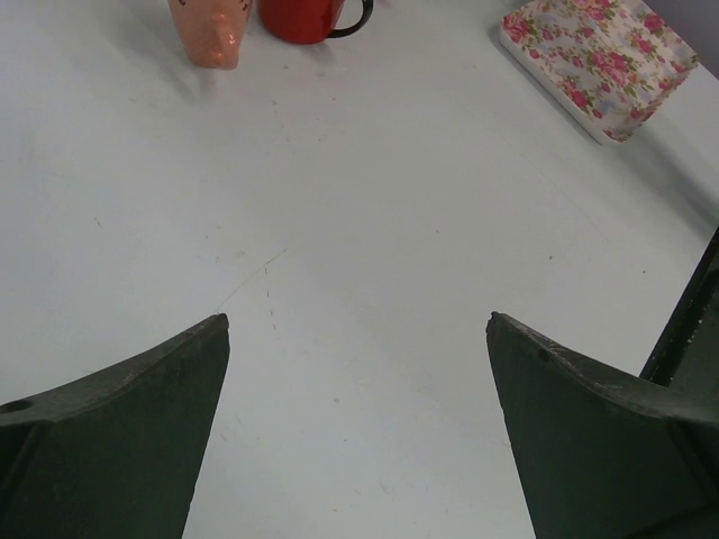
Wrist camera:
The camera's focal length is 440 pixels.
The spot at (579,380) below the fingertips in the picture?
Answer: yes
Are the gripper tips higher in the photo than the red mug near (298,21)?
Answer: no
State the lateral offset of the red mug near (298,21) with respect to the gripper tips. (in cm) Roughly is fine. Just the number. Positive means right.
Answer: -6
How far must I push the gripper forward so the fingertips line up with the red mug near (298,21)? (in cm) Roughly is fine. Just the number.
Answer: 37
